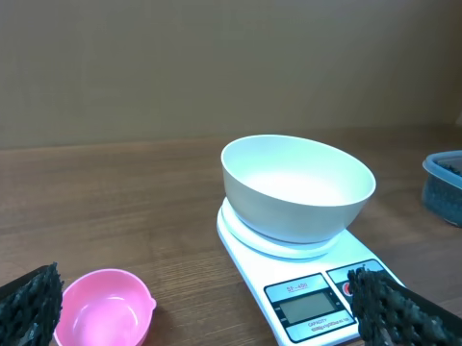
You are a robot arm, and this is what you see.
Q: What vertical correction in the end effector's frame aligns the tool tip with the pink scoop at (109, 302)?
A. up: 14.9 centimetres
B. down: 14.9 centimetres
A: B
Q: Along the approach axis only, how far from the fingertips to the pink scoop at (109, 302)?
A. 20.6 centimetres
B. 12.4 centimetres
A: B
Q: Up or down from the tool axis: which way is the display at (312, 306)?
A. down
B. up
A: A
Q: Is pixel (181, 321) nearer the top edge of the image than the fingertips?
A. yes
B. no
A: B
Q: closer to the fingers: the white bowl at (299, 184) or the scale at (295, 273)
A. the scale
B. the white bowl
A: A
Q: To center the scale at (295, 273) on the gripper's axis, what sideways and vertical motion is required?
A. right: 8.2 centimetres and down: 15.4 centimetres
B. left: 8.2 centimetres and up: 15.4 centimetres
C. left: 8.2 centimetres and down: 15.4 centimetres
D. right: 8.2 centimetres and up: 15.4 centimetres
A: A
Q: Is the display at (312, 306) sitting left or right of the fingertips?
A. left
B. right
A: B
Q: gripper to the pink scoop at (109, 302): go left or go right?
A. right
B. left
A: B
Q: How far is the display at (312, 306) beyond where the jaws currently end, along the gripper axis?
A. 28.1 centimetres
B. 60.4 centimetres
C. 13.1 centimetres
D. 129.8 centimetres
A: C
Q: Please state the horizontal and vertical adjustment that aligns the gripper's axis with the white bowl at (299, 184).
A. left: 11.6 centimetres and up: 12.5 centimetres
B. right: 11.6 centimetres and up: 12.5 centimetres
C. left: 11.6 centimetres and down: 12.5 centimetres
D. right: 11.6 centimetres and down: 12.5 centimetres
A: D
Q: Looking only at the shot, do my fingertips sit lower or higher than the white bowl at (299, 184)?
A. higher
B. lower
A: B
